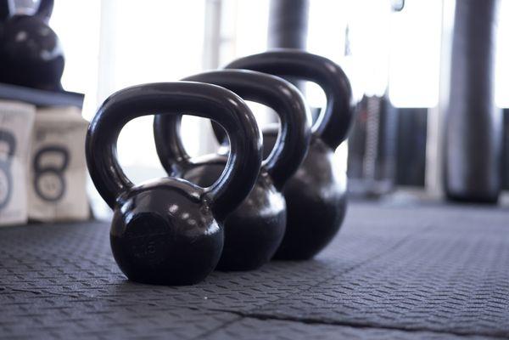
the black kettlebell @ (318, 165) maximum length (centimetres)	23.9
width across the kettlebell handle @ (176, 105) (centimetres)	16.9
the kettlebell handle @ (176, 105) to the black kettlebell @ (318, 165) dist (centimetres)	26.3
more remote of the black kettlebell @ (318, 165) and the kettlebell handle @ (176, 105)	black kettlebell
